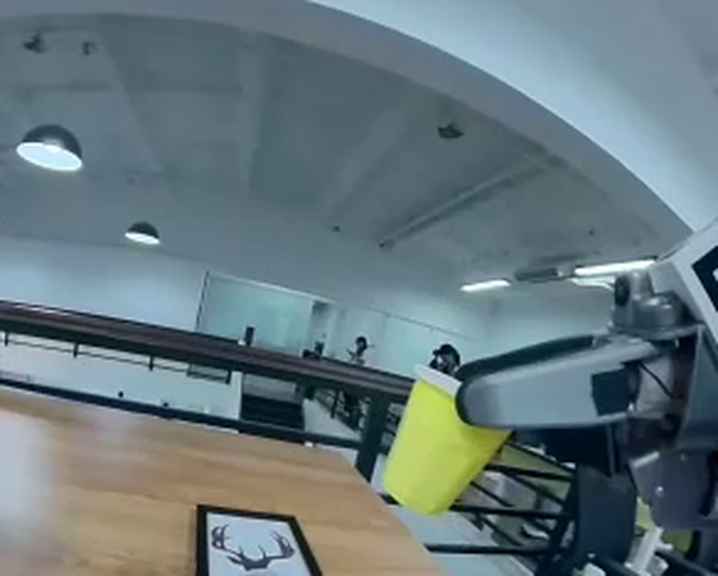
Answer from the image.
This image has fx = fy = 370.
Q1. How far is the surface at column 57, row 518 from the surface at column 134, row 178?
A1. Around 5.93 m.

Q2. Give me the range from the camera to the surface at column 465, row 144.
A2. Around 4.07 m.

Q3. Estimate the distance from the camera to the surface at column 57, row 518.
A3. Around 0.29 m.

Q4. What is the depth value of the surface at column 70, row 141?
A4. Around 2.37 m.

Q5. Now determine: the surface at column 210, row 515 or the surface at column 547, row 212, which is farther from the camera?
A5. The surface at column 547, row 212.

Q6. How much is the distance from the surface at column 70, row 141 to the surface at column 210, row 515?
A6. Around 3.11 m.

